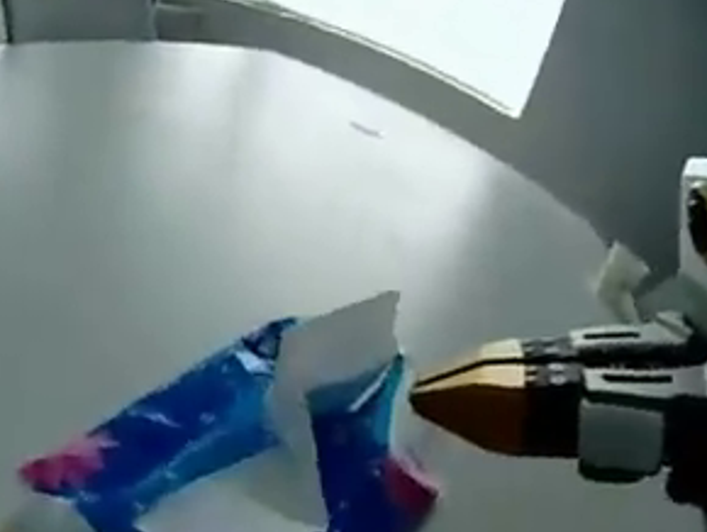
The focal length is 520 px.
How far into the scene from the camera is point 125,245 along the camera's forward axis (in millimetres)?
306

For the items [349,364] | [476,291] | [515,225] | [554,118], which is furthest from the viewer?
[554,118]

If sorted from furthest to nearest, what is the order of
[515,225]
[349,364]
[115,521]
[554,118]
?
1. [554,118]
2. [515,225]
3. [349,364]
4. [115,521]

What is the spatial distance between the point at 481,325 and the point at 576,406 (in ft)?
0.798

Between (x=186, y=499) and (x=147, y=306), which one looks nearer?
(x=186, y=499)

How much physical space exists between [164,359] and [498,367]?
0.157 metres

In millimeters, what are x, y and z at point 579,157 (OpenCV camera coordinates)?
(822, -408, 1697)

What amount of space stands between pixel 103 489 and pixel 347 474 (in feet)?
0.224

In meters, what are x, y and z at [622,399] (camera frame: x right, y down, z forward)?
(0.093, 0.037, 0.153)

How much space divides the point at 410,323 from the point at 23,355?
9.79 inches

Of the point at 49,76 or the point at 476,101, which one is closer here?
the point at 49,76

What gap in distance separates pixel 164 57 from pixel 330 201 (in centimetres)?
53.7

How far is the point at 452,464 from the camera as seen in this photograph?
262 mm

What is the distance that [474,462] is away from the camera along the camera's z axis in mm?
271

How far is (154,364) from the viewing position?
0.233m

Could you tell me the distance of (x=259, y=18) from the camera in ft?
6.542

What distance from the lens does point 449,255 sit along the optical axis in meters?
0.492

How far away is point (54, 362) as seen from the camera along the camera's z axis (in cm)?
20.8

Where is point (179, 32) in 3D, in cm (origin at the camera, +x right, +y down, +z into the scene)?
(-70.2, -110.5, 213.2)

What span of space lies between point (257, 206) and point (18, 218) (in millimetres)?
187

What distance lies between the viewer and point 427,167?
0.743 metres

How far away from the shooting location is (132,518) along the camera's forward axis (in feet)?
0.324

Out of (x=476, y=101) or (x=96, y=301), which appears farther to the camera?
(x=476, y=101)
